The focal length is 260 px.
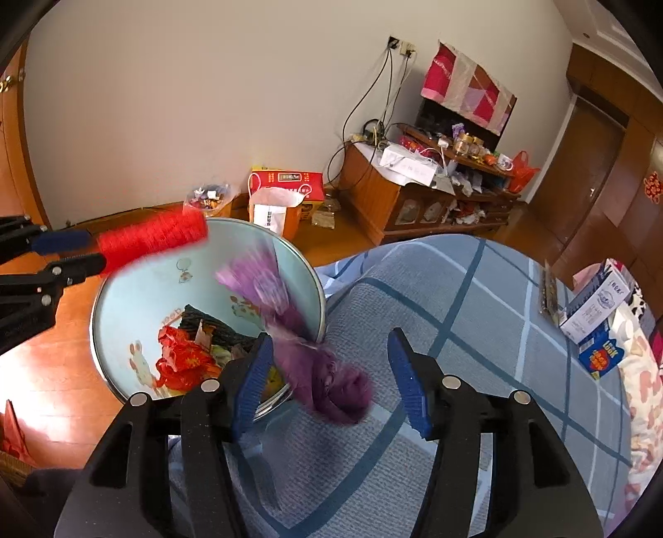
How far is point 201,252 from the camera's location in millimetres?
288

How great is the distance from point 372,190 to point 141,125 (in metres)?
1.179

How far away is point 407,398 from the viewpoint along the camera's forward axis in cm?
8.6

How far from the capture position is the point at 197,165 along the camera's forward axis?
1070 millimetres

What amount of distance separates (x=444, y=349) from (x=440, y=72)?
140.1 cm

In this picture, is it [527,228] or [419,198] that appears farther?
[527,228]

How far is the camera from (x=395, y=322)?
0.210 metres

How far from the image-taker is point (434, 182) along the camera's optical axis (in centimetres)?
100.6

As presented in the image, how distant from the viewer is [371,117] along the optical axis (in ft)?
4.087

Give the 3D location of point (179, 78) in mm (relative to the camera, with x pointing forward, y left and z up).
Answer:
(718, 636, 831)

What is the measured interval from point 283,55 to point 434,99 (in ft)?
2.619

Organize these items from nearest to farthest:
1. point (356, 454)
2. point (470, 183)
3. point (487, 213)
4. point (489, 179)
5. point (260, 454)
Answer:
point (356, 454), point (260, 454), point (470, 183), point (489, 179), point (487, 213)

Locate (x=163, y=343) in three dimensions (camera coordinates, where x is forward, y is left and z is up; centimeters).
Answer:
(23.8, 18.5, -8.1)

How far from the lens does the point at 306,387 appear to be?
14.6 centimetres

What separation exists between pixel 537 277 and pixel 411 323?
0.311 m

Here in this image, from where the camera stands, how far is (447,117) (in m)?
1.204

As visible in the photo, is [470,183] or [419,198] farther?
[470,183]

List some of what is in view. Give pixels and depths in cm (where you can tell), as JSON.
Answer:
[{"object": "blurred purple tassel", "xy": [332, 381]}, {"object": "checked bed cover", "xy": [477, 298], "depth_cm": 25.9}]
